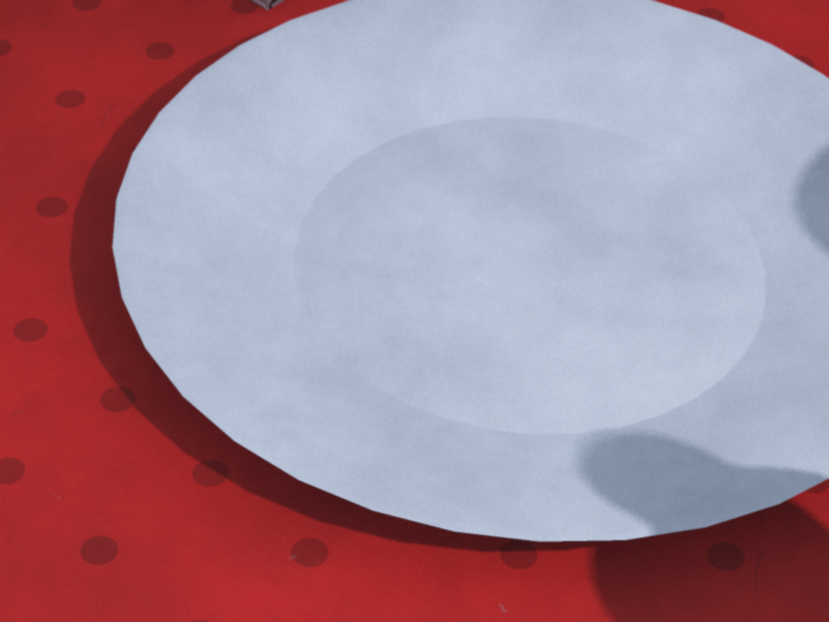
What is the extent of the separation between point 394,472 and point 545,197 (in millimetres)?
130

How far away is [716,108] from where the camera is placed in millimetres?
627

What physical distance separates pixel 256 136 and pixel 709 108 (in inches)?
5.55

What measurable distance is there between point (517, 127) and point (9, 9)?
0.581 ft

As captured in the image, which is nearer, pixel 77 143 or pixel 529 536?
pixel 529 536

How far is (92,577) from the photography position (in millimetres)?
497

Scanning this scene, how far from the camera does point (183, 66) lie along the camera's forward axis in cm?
65.1

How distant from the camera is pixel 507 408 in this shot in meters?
0.539

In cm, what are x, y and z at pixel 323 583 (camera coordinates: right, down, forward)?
(-2.3, 6.7, 49.9)

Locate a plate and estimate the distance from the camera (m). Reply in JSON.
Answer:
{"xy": [498, 262], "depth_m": 0.582}

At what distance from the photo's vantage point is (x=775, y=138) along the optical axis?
61.6 centimetres

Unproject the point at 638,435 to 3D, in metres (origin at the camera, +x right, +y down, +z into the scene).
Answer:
(0.059, 0.033, 0.531)

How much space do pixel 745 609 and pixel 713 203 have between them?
0.494ft

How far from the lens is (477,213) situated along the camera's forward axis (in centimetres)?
59.7

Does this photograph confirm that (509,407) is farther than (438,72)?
No

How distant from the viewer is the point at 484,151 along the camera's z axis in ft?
2.029

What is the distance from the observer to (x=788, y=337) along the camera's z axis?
1.834 feet

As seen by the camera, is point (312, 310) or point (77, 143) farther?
point (77, 143)
